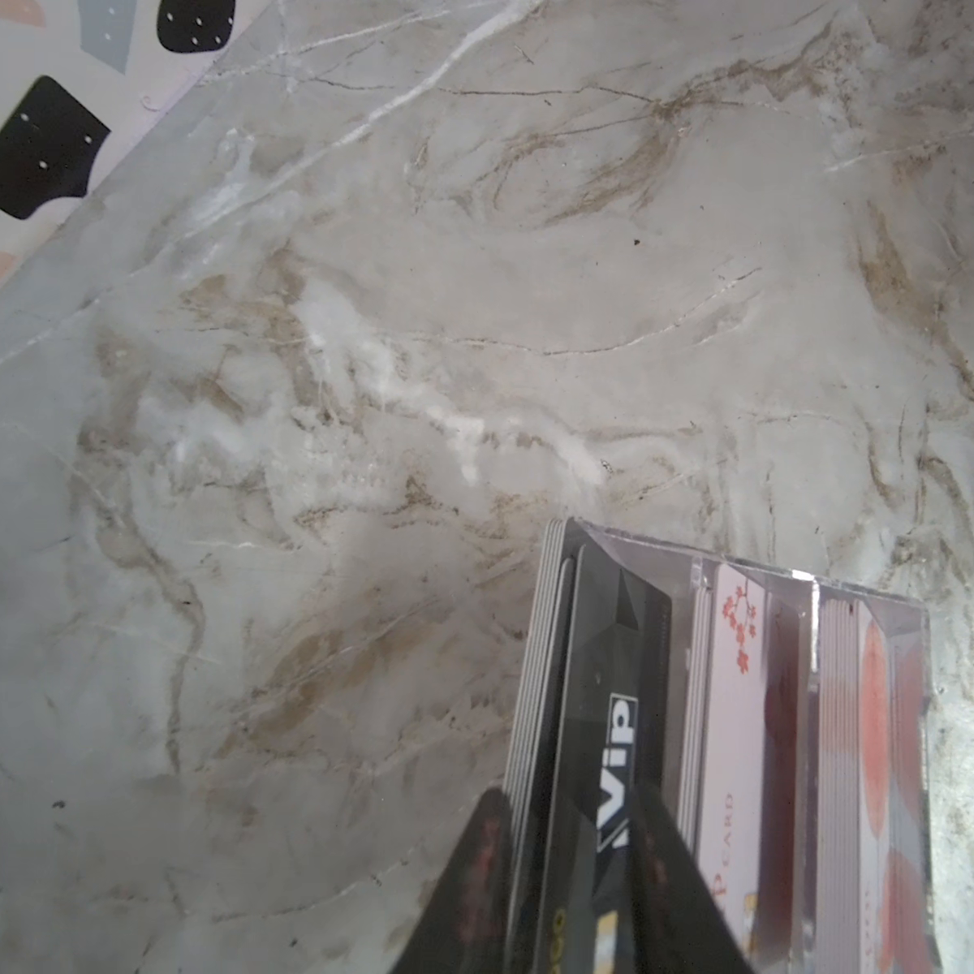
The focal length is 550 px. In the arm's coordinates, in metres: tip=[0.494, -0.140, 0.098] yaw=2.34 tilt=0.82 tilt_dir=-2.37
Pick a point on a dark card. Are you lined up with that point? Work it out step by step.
Dark card: pixel (614, 725)
Going straight down, the gripper lands at: (565, 824)
Gap right in the picture ≈ 0.010 m
Gap up in the picture ≈ 0.016 m
Picture right, in the arm's axes = (cos(yaw), sin(yaw)) = (cos(2.34), sin(2.34)) = (-0.696, 0.718)
Picture up, in the arm's axes = (-sin(yaw), cos(yaw)) = (-0.718, -0.696)
Move = gap right × picture right + gap up × picture up = 0.010 × (-0.696, 0.718) + 0.016 × (-0.718, -0.696) = (-0.018, -0.004) m
Goal = tip + move = (0.494, -0.140) + (-0.018, -0.004) = (0.476, -0.144) m
Distance to move = √((-0.018)² + (-0.004)²) = 0.018 m
Lined up (within 0.02 m)? 0.018 < 0.02, so yes
